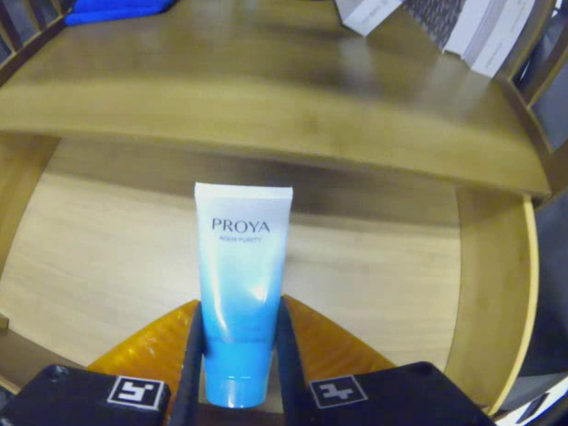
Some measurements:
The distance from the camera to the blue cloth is 10 inches.
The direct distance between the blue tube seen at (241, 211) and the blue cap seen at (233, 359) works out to 3 inches.
